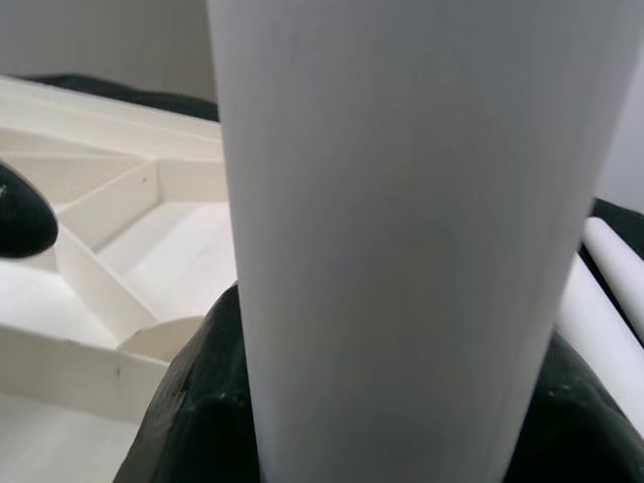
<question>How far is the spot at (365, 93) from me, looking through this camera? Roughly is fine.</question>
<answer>4 centimetres</answer>
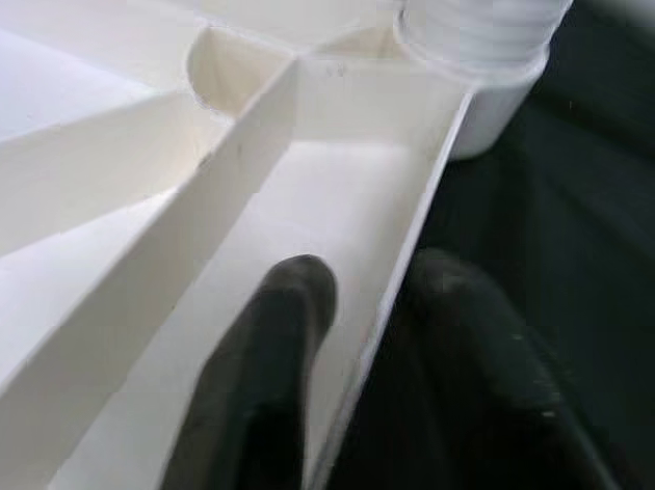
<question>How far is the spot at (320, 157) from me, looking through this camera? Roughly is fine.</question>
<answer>19 centimetres</answer>
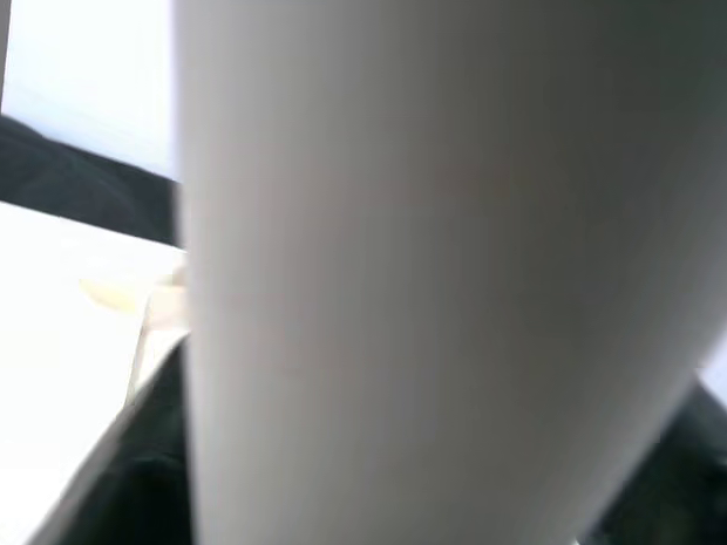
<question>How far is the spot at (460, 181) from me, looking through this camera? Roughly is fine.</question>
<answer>5 centimetres</answer>
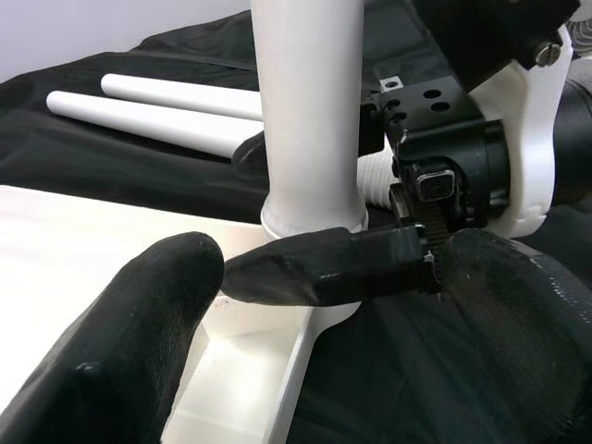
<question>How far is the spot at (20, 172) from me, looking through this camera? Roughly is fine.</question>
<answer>31 centimetres</answer>
